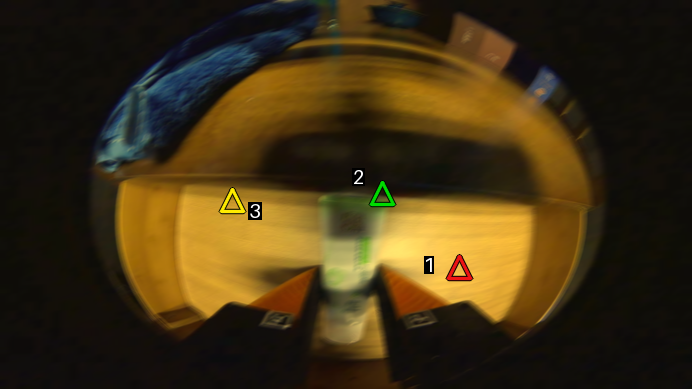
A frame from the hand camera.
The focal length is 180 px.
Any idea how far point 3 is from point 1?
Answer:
25.3cm.
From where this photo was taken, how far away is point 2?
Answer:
16.0cm.
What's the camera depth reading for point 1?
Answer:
14.7cm.
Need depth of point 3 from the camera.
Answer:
15.9cm.
